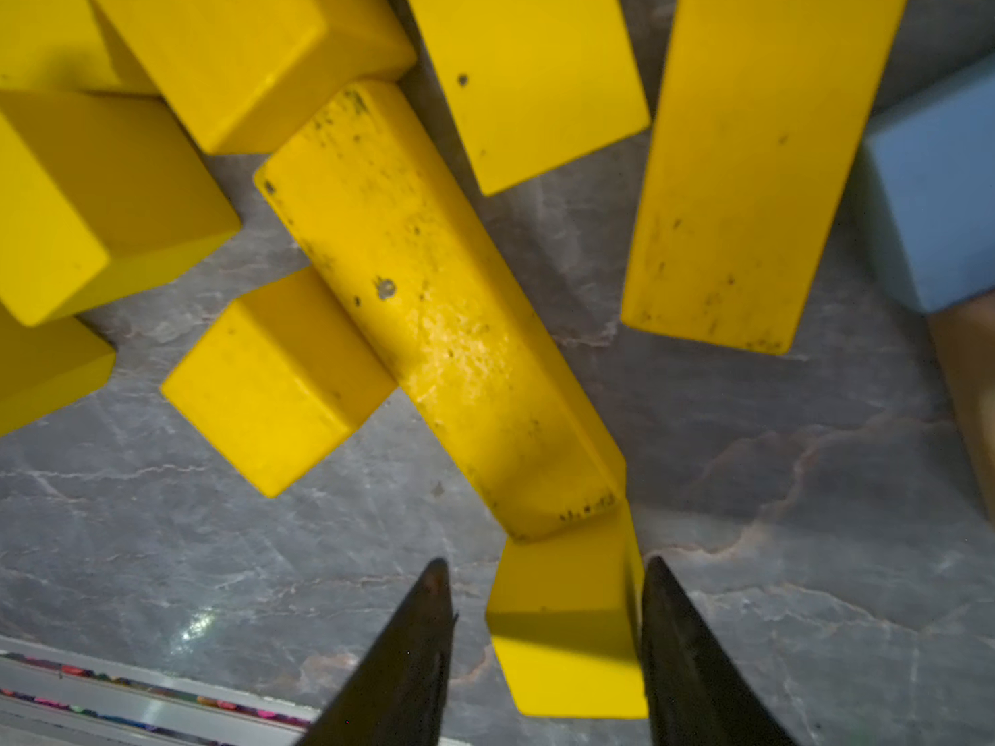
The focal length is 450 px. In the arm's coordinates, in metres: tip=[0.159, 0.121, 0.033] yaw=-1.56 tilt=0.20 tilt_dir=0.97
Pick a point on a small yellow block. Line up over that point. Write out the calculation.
Small yellow block: at (564, 631)
Going straight down, the gripper lands at: (544, 589)
Gap right in the image ≈ 0.005 m
Gap up in the image ≈ 0.000 m
Image right, in the arm's axes = (cos(yaw), sin(yaw)) = (cos(-1.56), sin(-1.56)) = (0.011, -1.000)
Image up, in the arm's axes = (-sin(yaw), cos(yaw)) = (1.000, 0.011)
Move = gap right × image right + gap up × image up = 0.005 × (0.011, -1.000) + 0.000 × (1.000, 0.011) = (0.000, -0.005) m
Goal = tip + move = (0.159, 0.121) + (0.000, -0.005) = (0.159, 0.116) m
Length of the move = √(0.000² + (-0.005)²) = 0.005 m
Lined up before moving (within 0.02 m)? 0.005 < 0.02, so yes
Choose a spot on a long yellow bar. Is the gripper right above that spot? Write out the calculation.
Long yellow bar: at (438, 316)
Going straight down, the gripper lands at: (544, 589)
Gap right in the image ≈ -0.022 m
Gap up in the image ≈ 0.052 m
Image right, in the arm's axes = (cos(yaw), sin(yaw)) = (cos(-1.56), sin(-1.56)) = (0.011, -1.000)
Image up, in the arm's axes = (-sin(yaw), cos(yaw)) = (1.000, 0.011)
Move = gap right × image right + gap up × image up = -0.022 × (0.011, -1.000) + 0.052 × (1.000, 0.011) = (0.052, 0.023) m
Goal = tip + move = (0.159, 0.121) + (0.052, 0.023) = (0.211, 0.144) m
Length of the move = √(0.052² + 0.023²) = 0.057 m
Lined up (within 0.02 m)? 0.057 ≥ 0.02, so no
